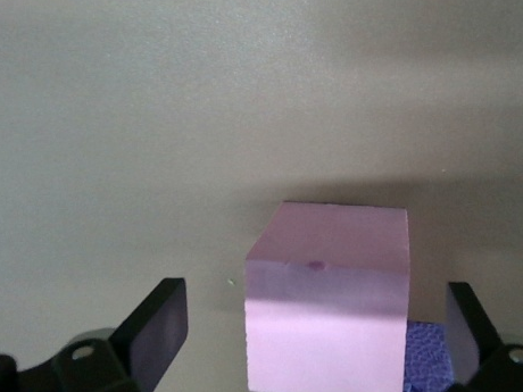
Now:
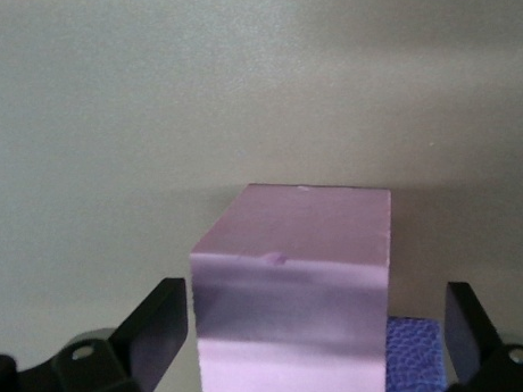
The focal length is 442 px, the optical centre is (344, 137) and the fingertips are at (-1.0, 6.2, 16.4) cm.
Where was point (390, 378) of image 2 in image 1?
[406, 372]
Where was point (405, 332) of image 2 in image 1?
[417, 334]
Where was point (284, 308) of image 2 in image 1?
[321, 307]
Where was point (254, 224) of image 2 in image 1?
[294, 236]
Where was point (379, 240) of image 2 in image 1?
[401, 252]
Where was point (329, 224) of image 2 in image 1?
[357, 238]
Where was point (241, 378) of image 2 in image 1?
[282, 367]
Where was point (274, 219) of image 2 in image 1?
[311, 232]
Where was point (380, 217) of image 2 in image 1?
[400, 232]
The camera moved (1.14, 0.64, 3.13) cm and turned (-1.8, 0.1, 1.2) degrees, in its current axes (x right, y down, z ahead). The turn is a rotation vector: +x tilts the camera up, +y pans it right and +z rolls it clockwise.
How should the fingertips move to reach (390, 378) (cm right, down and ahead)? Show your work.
In image 1: (406, 372)
Lens distortion: small
Corrected for the turn = (406, 372) rotated by (1.8, -0.1, -1.2) degrees = (409, 353)
Parallax in y = 353 − 378 = -25 px
Pixels from centre = 353 − 137 = 216 px
Depth = (focal length × move down − pixels from centre × move ahead) / parallax = (442 × 0.64 − 216 × 3.13) / (-25) = (282.88 − 676.08) / (-25) = -393.2 / (-25) = 15.7 cm
Right of the camera = (x − centre x) × depth / focal length = (390 − 344) × 15.7 / 442 = 1.6 cm
Down from the camera = (y − centre y) × depth / focal length = (378 − 137) × 15.7 / 442 = 8.6 cm
From the fingertips = (right, down, depth) − fingertips = (1.6, 8.6, 15.7) − (-1.0, 6.2, 16.4) = (2.6, 2.4, -0.7) cm
Is that point where the fingertips would close? no
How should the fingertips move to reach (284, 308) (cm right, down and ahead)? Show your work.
In image 1: (321, 307)
Lens distortion: small
Corrected for the turn = (321, 307) rotated by (1.8, -0.1, -1.2) degrees = (324, 292)
Parallax in x = 324 − 284 = 40 px
Pixels from centre = 324 − 344 = -20 px
Depth = (focal length × move right − pixels from centre × move ahead) / parallax = (442 × 1.14 − (-20) × 3.13) / 40 = (503.88 − (-62.6)) / 40 = 566.48 / 40 = 14.2 cm
Right of the camera = (x − centre x) × depth / focal length = (284 − 344) × 14.2 / 442 = -1.9 cm
Down from the camera = (y − centre y) × depth / focal length = (308 − 137) × 14.2 / 442 = 5.5 cm
From the fingertips = (right, down, depth) − fingertips = (-1.9, 5.5, 14.2) − (-1.0, 6.2, 16.4) = (-0.9, -0.7, -2.2) cm
Is that point where the fingertips would close? yes
